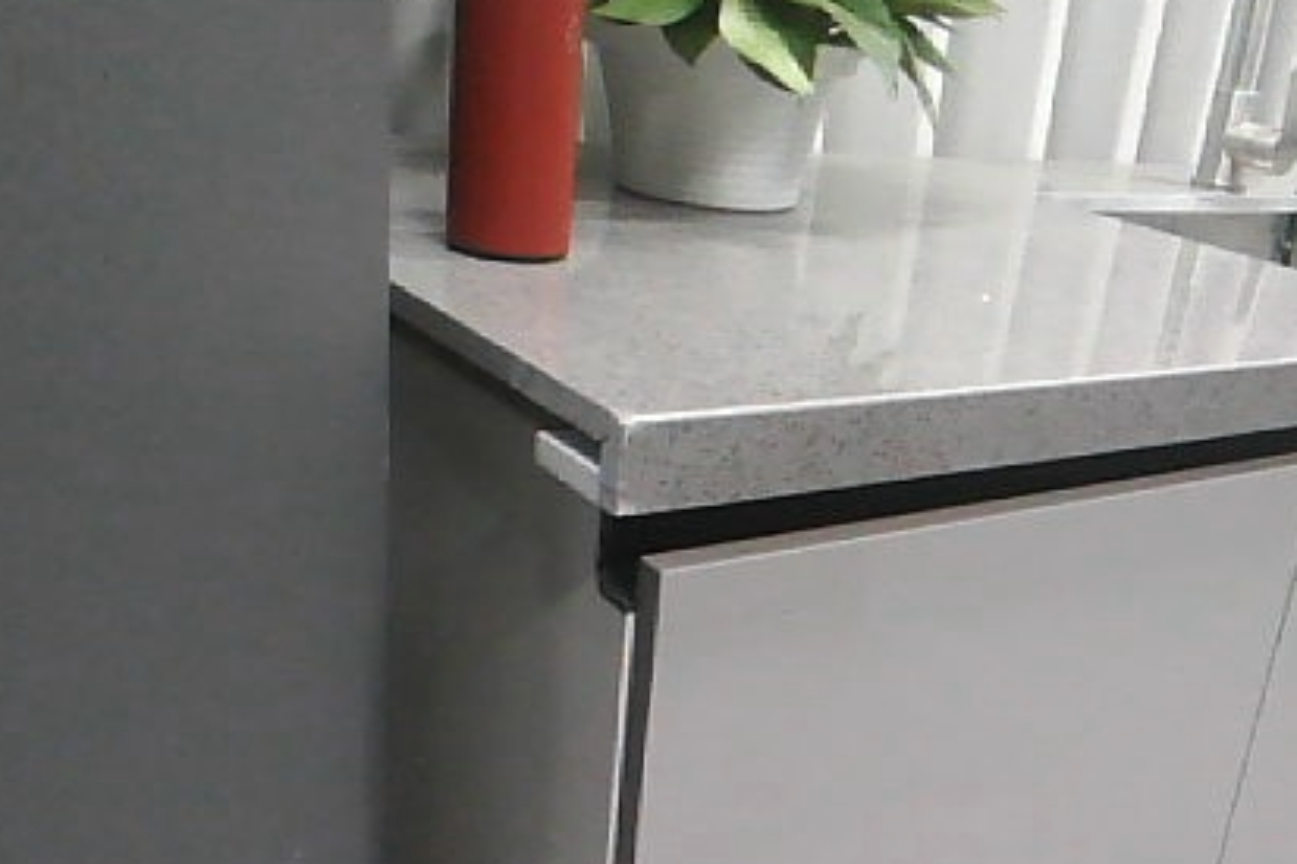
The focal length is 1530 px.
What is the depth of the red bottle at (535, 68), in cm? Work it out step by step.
Actual size ≈ 6.3 cm
Endpoints: (455, 65), (580, 70)
Size in pixels = √((580 − 455)² + (70 − 65)²) = 125 px
Depth = focal length × actual size ÷ size in pixels = 1530 × 6.3 ÷ 125 = 77.1 cm
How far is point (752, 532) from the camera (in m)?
0.700
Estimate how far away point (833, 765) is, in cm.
76.7
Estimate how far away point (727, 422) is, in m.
0.632
